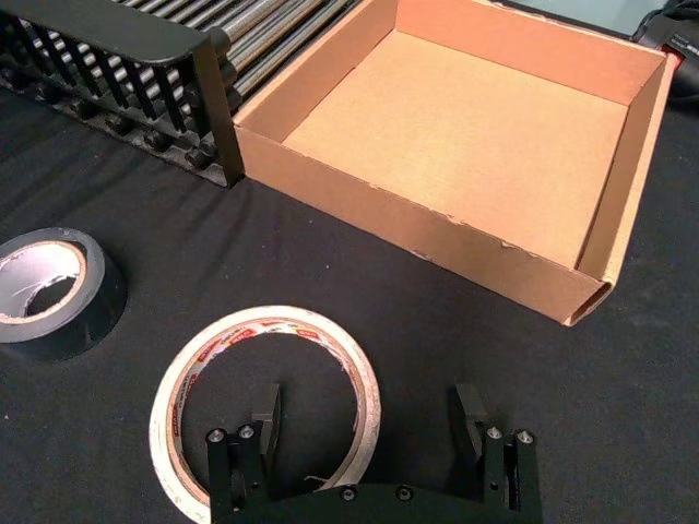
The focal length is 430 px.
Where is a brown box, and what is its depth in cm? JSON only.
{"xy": [478, 133], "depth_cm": 28.4}
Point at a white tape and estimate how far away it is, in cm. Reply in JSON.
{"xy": [270, 319], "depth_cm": 20.4}
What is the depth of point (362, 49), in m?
0.320
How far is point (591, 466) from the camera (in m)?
0.175
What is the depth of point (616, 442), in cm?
18.0
